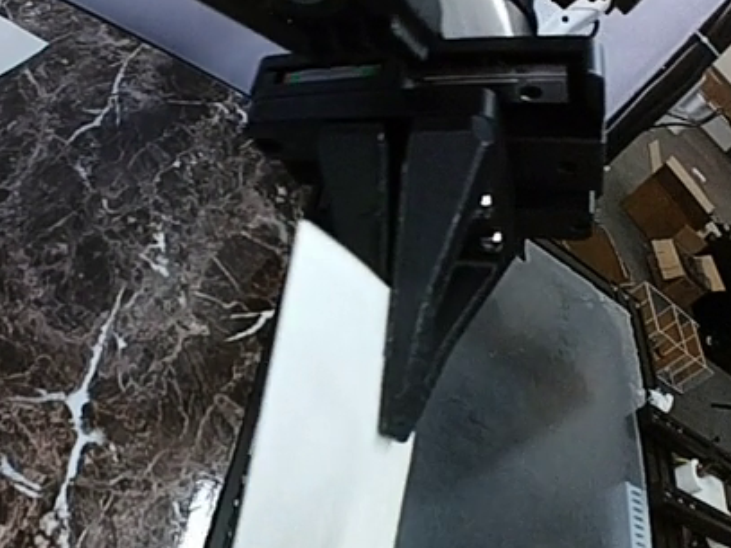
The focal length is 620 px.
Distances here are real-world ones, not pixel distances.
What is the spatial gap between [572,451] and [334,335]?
0.579 meters

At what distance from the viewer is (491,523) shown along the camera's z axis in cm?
50.3

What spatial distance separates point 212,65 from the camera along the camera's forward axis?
0.688m

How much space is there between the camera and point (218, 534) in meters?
0.364

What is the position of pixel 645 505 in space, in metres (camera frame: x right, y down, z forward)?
(0.339, 0.270, 0.651)

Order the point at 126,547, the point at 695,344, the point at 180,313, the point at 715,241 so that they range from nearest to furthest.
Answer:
the point at 126,547, the point at 180,313, the point at 695,344, the point at 715,241

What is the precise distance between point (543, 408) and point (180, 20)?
59.7cm

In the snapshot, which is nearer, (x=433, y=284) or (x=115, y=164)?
(x=433, y=284)

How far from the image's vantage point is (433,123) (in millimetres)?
149

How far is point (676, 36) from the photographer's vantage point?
60.9 centimetres

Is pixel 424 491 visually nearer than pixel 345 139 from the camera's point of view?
No

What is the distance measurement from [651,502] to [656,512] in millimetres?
16

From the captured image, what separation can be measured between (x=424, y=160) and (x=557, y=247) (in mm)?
768

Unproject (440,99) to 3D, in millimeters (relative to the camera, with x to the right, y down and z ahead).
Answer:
(20, -44, 152)

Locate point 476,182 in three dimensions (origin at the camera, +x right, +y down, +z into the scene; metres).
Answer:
(0.027, -0.022, 0.148)

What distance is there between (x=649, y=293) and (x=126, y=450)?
2.946 metres

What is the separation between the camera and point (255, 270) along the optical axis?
0.517m

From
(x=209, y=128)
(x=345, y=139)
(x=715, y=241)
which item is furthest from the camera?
(x=715, y=241)

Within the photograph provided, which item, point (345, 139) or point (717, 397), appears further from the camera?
point (717, 397)

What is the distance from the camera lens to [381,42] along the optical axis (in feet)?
0.418

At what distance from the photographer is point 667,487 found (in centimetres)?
68.0

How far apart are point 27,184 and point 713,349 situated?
345.2 centimetres

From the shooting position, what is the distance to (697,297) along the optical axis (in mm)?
3110
